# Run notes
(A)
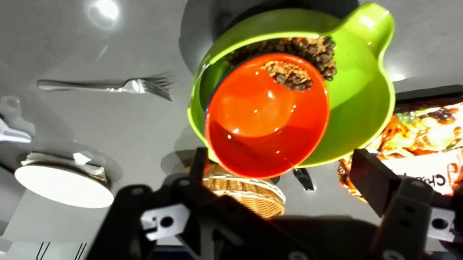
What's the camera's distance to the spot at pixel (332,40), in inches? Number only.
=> 10.5
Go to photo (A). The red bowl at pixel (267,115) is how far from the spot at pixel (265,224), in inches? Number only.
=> 9.7
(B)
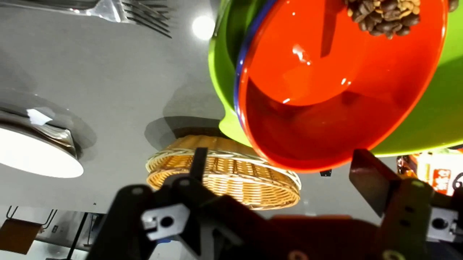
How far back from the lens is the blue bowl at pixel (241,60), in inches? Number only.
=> 5.2
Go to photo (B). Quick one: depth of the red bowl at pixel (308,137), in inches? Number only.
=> 7.9
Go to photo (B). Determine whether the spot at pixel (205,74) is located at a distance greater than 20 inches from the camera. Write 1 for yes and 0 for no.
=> 0
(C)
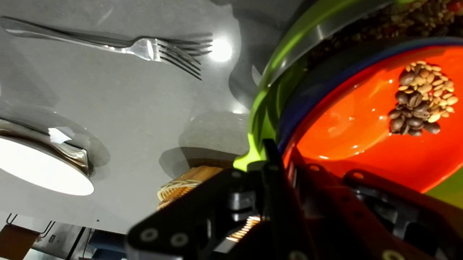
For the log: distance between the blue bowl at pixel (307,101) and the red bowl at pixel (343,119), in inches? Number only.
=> 3.3
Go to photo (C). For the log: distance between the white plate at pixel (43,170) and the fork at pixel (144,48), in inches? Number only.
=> 15.5
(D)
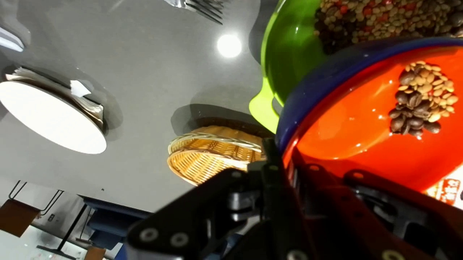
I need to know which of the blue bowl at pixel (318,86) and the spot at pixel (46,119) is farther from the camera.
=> spot at pixel (46,119)
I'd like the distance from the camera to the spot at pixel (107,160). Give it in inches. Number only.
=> 26.4
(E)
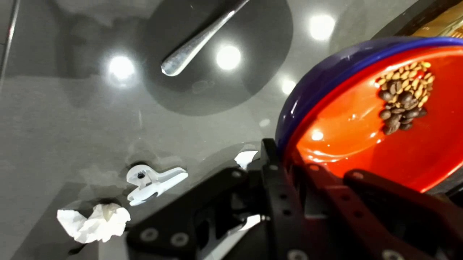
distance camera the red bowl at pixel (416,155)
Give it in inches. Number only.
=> 7.4
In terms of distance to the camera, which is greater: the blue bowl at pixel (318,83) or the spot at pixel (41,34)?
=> spot at pixel (41,34)
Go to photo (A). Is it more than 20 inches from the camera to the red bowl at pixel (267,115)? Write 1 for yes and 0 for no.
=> 0
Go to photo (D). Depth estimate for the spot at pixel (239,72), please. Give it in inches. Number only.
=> 12.6
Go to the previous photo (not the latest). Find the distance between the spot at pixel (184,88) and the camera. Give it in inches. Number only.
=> 14.6
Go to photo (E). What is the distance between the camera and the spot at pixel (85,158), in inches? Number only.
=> 11.8
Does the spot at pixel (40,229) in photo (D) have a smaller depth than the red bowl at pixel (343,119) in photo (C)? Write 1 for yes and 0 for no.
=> 0
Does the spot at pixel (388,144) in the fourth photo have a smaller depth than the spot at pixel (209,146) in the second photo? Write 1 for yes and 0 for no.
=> 1
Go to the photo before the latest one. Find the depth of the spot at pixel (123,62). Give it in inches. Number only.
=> 14.3
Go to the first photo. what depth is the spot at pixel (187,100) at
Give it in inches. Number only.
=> 14.6
